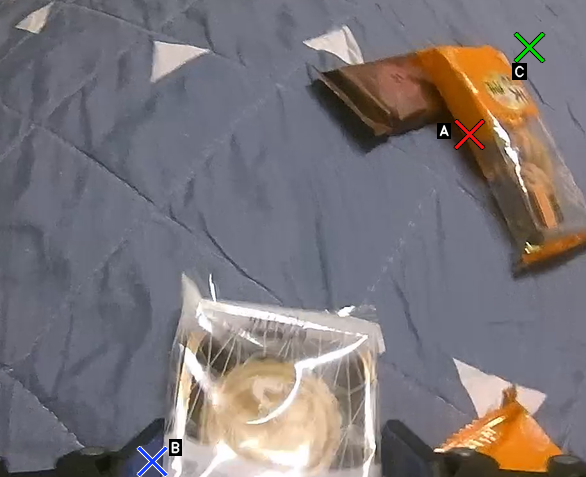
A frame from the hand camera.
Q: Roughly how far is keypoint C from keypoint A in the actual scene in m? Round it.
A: Roughly 0.14m.
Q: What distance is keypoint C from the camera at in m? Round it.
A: Roughly 0.31m.
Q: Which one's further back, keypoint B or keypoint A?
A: Keypoint A.
